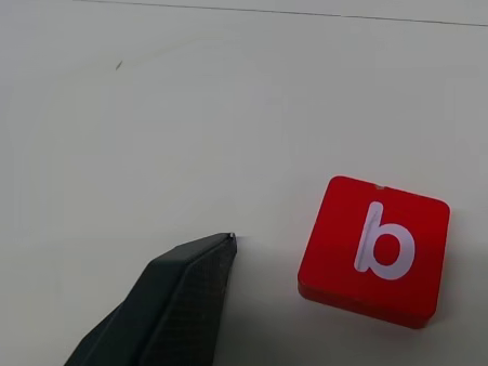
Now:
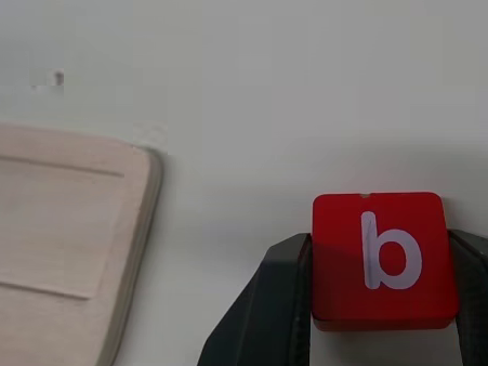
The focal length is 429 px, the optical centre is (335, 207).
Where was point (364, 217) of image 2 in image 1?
moved
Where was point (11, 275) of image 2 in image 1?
out of view
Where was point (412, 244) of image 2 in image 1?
moved
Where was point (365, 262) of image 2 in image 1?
moved
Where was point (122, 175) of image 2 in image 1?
out of view
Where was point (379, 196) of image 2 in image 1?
moved
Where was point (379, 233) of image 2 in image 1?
moved
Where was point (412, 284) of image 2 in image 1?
moved
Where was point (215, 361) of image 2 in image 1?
on the gripper
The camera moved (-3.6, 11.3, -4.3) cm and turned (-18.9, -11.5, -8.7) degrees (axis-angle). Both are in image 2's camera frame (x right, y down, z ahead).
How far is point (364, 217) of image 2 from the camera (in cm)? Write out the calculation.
Match in image 1: it moved, so can't triangulate
Estimated depth ≈ 9.8 cm
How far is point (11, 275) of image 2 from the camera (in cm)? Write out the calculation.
Match in image 1: out of view, so can't triangulate
Estimated depth ≈ 11.8 cm
